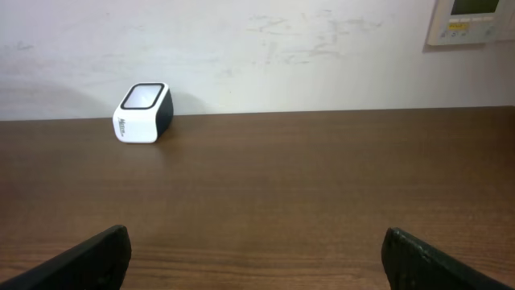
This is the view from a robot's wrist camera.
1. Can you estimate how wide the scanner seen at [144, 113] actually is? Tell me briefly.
The width across the scanner seen at [144, 113] works out to 121 mm.
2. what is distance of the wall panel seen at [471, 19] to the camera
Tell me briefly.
Along the camera's viewing axis, the wall panel seen at [471, 19] is 528 mm out.
